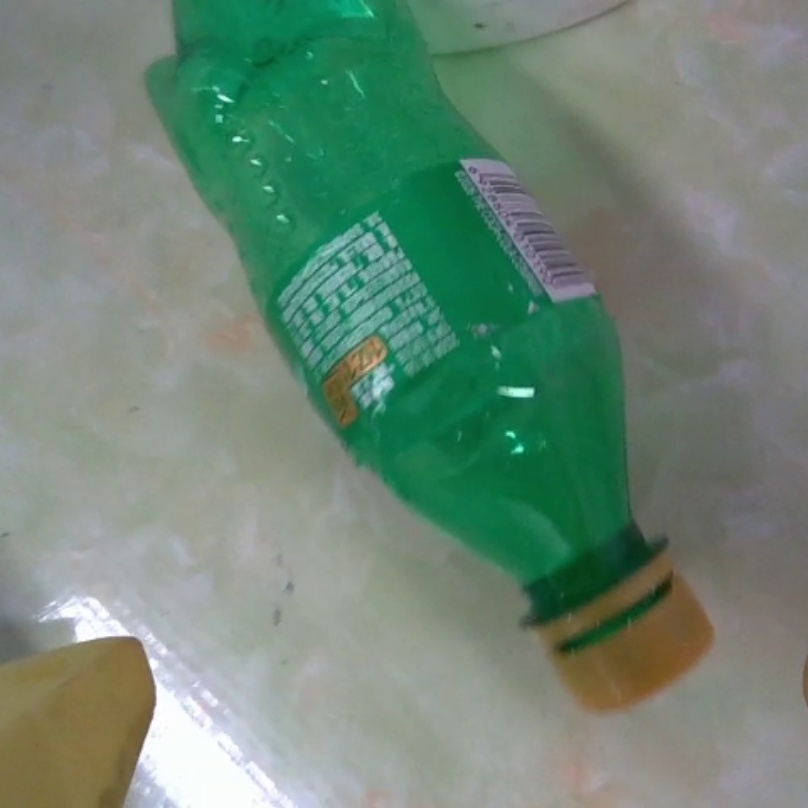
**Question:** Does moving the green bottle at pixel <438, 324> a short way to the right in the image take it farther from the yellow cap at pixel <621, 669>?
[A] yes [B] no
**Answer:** [B] no

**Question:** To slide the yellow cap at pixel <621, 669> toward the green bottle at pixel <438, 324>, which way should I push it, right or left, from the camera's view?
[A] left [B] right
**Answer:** [A] left

